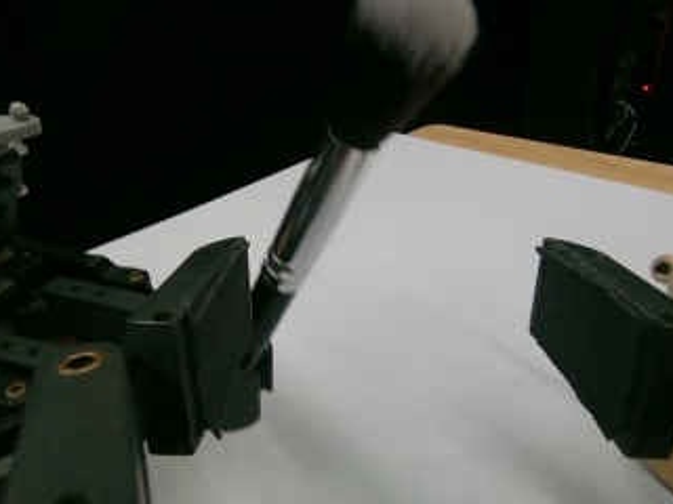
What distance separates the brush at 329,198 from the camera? roughly 109 millimeters
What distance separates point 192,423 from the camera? roughly 76 millimeters
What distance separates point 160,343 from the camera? roughly 71 millimeters
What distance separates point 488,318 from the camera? roughly 273 millimeters
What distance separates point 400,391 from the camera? roughly 239 millimeters
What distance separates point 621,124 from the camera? roughly 1604 millimeters
